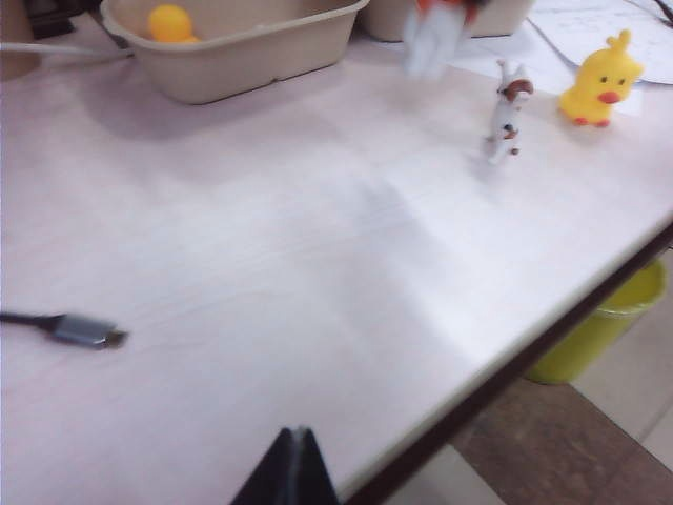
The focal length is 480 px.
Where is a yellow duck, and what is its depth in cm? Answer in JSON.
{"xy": [168, 21], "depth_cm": 32.7}
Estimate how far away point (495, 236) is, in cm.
26.3
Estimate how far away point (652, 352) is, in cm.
107.8
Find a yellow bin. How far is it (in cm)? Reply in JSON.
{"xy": [610, 321], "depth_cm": 83.2}
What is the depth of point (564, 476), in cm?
88.9
